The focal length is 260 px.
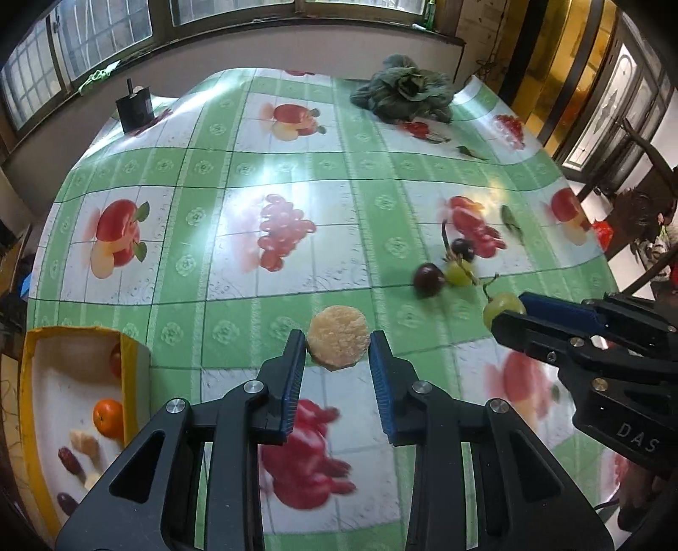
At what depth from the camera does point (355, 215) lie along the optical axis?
255mm

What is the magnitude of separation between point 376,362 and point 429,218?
206mm

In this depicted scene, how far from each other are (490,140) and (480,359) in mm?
390

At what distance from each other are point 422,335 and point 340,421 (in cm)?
9.3

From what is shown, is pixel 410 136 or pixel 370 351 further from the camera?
pixel 410 136

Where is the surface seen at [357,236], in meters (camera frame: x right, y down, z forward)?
(0.020, -0.038, 0.242)

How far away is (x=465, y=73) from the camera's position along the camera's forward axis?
950 millimetres

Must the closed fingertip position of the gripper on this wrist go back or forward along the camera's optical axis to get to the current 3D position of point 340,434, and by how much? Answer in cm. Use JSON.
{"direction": "forward", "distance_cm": 3.1}

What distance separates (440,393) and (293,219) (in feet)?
0.69

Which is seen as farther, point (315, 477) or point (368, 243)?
point (368, 243)

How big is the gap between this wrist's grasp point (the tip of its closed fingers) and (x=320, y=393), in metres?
0.07

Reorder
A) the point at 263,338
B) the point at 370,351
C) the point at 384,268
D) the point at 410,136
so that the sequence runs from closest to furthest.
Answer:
the point at 370,351, the point at 263,338, the point at 384,268, the point at 410,136

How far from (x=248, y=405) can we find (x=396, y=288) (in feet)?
0.56

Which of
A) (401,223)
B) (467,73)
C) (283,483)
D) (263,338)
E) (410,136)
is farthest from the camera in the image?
(467,73)

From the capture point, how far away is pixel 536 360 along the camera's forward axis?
0.622 ft

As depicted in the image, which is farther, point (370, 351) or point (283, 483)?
point (283, 483)

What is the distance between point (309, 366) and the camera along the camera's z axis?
0.604 feet

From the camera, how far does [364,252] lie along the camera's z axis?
0.765ft

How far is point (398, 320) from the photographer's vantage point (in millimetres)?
205

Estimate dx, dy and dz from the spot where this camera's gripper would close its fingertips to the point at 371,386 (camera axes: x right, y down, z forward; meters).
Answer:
(0.026, 0.046, 0.049)

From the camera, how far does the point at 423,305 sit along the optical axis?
0.698ft

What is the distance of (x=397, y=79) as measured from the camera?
31.8 centimetres

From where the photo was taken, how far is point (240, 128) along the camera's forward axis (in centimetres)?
29.3

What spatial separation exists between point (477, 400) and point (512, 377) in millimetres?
44

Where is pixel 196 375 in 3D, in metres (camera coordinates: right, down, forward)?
(-0.109, 0.077, 0.173)

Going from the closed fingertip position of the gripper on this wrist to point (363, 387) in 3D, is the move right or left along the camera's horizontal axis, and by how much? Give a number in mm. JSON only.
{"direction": "right", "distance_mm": 21}

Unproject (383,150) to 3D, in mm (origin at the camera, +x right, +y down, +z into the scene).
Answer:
(64, -169, 316)
